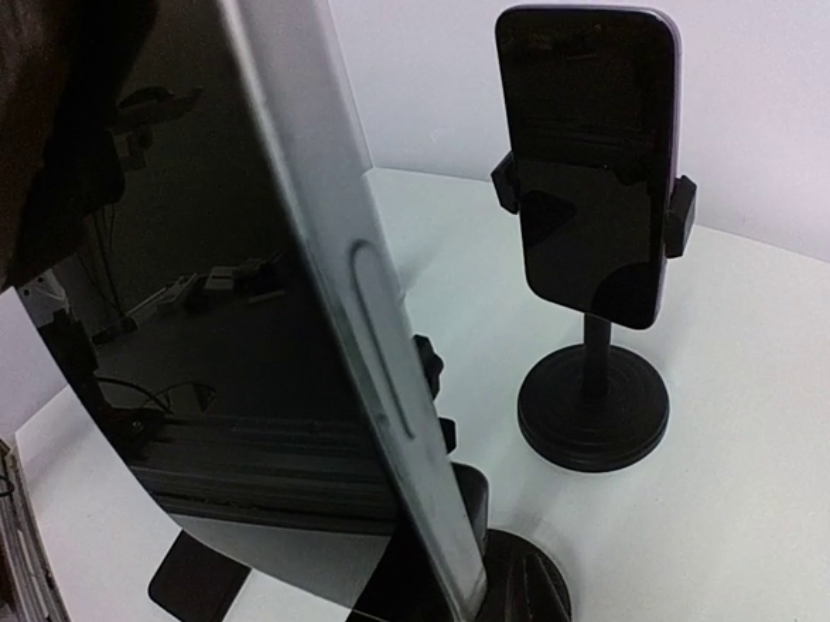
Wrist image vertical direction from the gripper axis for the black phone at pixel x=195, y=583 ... Down
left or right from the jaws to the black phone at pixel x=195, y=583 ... Left
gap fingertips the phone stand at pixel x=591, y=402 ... 26.0 cm
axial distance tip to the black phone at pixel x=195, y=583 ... 11.9 cm
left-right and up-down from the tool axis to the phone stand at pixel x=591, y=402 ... 10.8 cm to the right; 9.8 cm down
